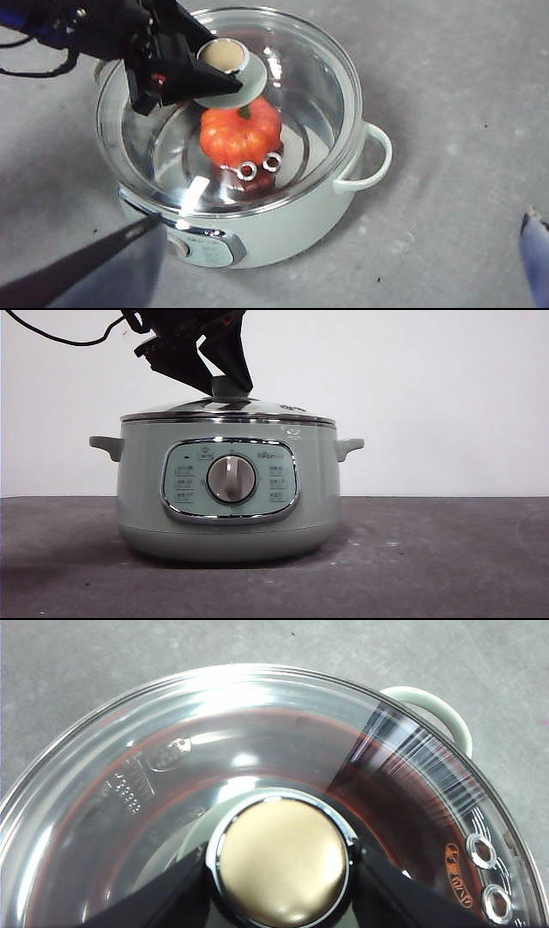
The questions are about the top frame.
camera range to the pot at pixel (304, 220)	451 millimetres
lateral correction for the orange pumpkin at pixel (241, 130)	99 millimetres left
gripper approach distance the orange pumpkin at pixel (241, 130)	338 millimetres
